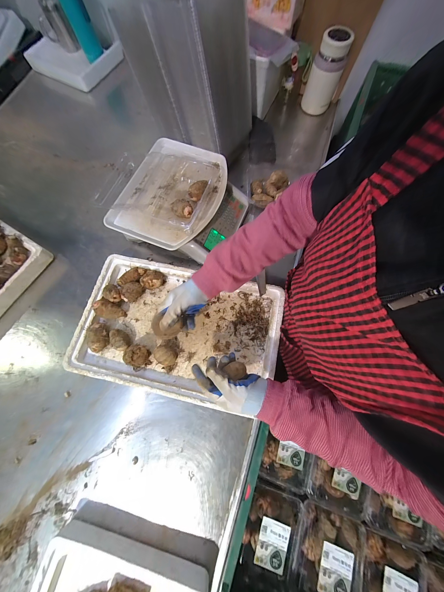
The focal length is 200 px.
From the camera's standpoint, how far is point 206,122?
1.759 ft

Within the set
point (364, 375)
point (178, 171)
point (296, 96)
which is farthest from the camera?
point (296, 96)

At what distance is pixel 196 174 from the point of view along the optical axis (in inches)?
21.09

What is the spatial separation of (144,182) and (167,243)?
0.190m

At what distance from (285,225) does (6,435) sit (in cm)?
76.2

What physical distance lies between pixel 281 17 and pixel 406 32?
14.34 inches

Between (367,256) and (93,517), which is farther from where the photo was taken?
(93,517)

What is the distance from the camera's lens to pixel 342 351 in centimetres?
22.5

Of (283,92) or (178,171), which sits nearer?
(178,171)

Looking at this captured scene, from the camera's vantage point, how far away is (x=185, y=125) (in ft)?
1.955

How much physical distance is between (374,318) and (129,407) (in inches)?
20.33

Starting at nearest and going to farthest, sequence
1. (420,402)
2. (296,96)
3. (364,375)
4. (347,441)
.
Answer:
1. (420,402)
2. (364,375)
3. (347,441)
4. (296,96)

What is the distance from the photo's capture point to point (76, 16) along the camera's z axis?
0.781m

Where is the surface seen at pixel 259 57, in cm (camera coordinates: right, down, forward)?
(10.4, -66.4, 56.8)

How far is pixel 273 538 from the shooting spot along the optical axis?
1.431ft

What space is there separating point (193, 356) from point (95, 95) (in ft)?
3.922

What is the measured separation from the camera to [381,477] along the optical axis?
27.1 centimetres

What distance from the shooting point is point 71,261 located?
0.601 metres

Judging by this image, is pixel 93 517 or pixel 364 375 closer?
pixel 364 375

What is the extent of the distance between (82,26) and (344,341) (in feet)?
4.752

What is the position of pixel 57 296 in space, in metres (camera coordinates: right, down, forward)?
(-0.465, 0.001, 0.574)

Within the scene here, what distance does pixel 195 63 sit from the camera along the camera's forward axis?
444 millimetres

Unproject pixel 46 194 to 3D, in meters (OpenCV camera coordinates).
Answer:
(-0.593, -0.341, 0.686)
